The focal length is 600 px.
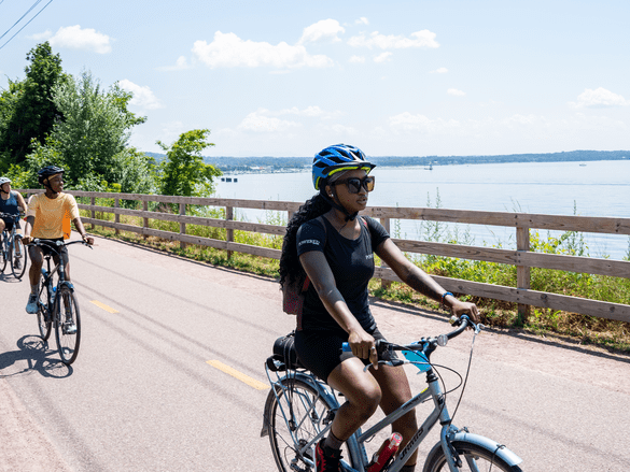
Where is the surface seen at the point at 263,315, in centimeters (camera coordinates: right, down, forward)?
(-72, 110, 837)

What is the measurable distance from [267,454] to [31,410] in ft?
7.16

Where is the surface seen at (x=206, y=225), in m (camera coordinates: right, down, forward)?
(-2.65, -0.26, 14.67)

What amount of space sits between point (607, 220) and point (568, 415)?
2.94 meters

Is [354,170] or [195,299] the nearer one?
[354,170]

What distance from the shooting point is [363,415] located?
2736 mm

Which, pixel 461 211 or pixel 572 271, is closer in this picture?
pixel 572 271

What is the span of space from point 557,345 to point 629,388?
1.47 m

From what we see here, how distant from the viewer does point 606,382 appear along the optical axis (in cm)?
561

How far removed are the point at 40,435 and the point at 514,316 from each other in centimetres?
586

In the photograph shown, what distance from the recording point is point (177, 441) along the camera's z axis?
4349 mm

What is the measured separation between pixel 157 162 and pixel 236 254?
40.5 m

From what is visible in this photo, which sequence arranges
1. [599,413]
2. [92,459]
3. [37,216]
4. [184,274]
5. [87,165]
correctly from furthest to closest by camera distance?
[87,165]
[184,274]
[37,216]
[599,413]
[92,459]

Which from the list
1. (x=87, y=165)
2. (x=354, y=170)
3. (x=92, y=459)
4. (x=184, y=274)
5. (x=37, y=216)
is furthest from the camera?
(x=87, y=165)

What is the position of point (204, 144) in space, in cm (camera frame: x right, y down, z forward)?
(-920, -759, 4996)

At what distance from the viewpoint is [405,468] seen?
2858mm

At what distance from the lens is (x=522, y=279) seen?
306 inches

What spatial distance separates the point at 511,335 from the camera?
7342mm

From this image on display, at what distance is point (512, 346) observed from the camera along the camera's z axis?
685cm

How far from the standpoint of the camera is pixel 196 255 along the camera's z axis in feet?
48.8

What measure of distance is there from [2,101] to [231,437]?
66526 mm

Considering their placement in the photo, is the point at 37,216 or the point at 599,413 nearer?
the point at 599,413

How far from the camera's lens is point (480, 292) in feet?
26.8
